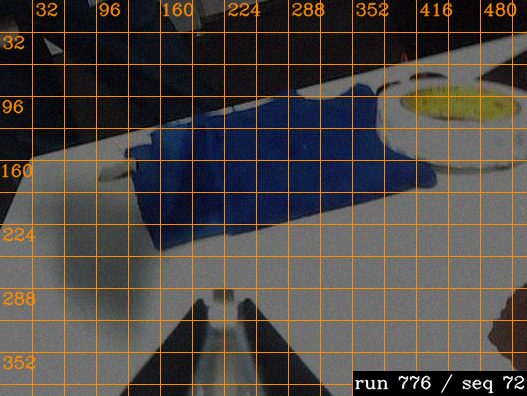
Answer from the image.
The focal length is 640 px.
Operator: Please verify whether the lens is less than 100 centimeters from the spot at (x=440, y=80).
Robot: yes
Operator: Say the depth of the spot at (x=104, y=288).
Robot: around 43.9 centimeters
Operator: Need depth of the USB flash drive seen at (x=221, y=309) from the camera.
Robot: around 9.6 centimeters
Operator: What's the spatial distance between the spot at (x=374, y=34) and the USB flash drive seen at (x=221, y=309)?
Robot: around 316.9 centimeters
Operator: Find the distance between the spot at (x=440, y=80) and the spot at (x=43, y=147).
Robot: around 78.4 centimeters
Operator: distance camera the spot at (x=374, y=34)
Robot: around 311.4 centimeters
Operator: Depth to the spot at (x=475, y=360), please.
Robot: around 33.0 centimeters
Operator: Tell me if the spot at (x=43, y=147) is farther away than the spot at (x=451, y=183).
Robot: yes
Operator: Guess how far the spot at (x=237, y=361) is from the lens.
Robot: around 8.3 centimeters
